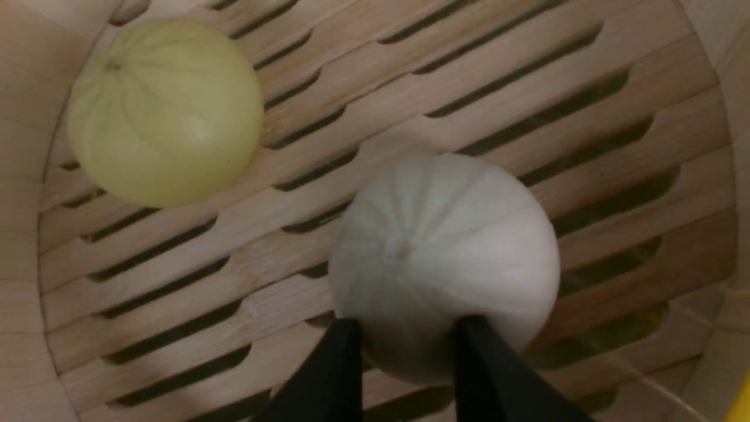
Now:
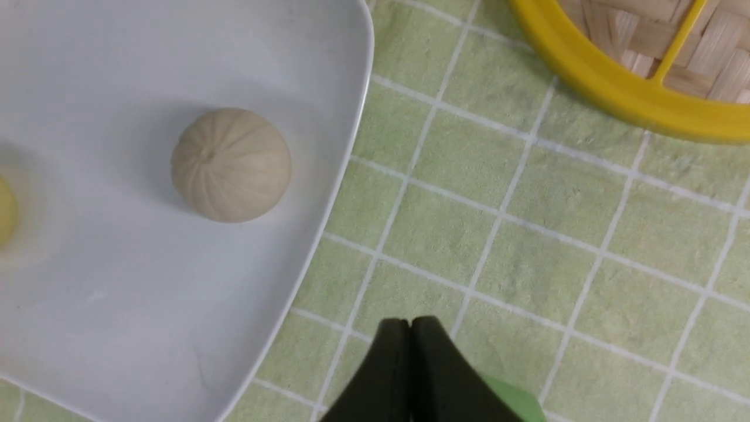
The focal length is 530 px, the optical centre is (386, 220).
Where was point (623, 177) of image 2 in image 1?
out of view
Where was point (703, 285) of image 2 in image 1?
out of view
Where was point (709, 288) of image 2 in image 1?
out of view
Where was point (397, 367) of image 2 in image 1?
on the gripper
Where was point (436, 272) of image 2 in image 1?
out of view
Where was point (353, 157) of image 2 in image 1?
out of view
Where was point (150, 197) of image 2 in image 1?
out of view
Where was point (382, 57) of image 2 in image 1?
out of view
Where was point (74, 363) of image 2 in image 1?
out of view
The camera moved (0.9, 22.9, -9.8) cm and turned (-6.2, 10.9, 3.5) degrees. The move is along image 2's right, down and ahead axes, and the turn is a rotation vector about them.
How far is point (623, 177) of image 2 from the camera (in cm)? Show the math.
In image 1: out of view, so can't triangulate
Depth by eye ≈ 25.0 cm
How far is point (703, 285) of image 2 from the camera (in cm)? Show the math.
In image 1: out of view, so can't triangulate
Depth by eye ≈ 24.4 cm
